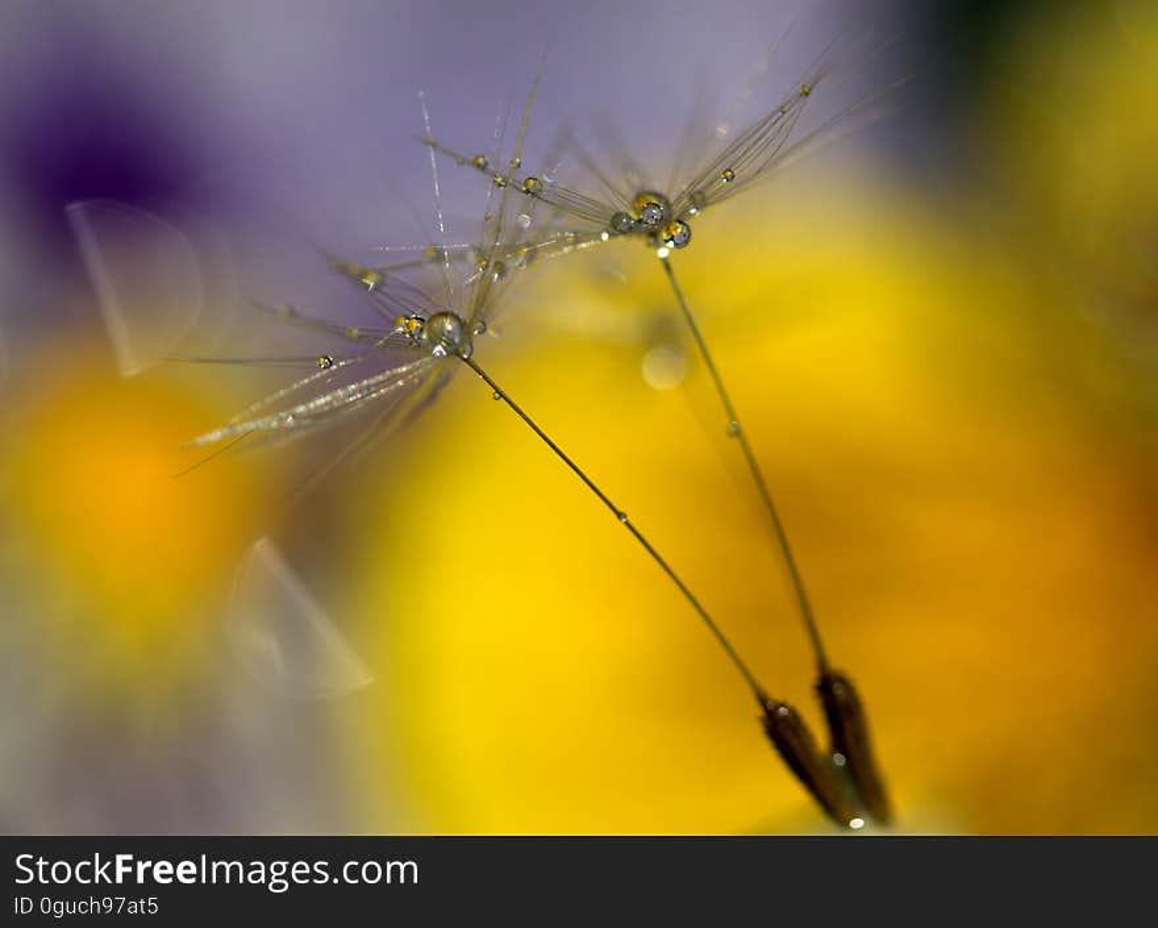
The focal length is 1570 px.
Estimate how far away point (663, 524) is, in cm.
4.0
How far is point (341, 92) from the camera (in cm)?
3.8
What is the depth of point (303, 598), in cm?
4.0
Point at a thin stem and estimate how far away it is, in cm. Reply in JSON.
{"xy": [754, 471], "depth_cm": 3.5}
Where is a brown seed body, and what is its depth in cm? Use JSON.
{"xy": [853, 741], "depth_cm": 3.1}
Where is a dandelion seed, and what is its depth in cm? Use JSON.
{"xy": [677, 233], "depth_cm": 3.1}
